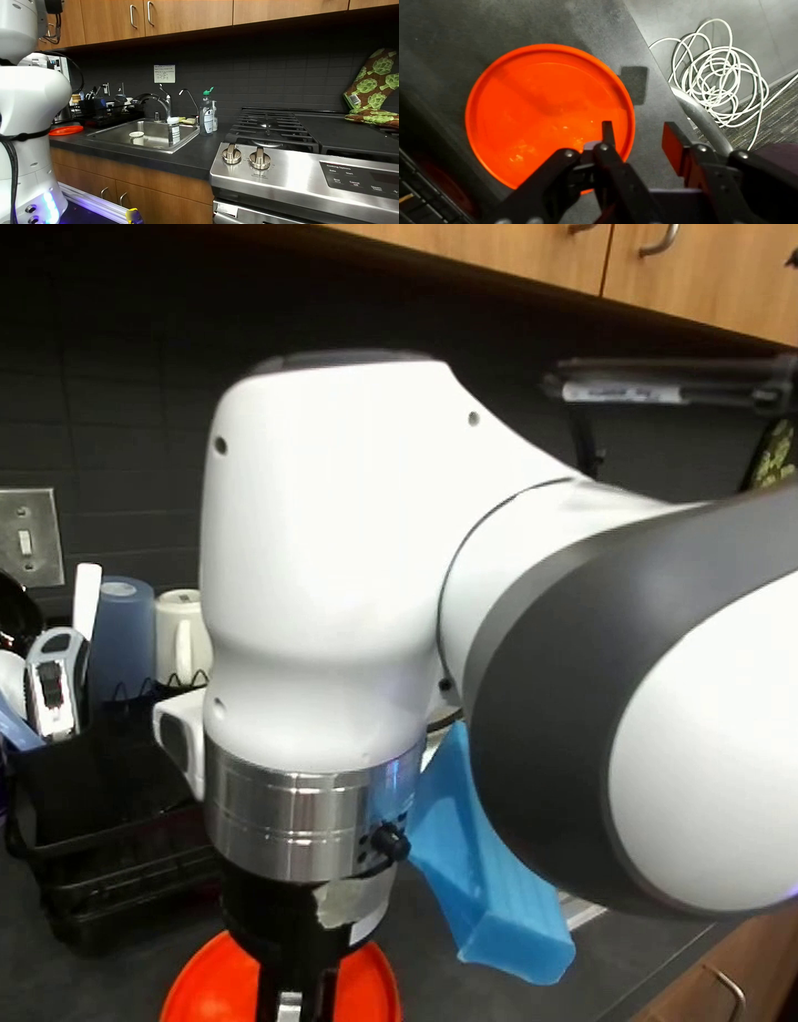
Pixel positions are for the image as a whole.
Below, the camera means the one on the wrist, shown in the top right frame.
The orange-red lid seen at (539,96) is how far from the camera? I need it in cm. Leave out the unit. 21.0
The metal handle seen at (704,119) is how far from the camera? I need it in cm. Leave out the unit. 32.6
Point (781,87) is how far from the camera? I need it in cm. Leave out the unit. 114.7
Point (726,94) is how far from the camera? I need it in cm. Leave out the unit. 112.9
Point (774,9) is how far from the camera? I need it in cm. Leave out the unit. 100.6
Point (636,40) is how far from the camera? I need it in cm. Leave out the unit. 19.7
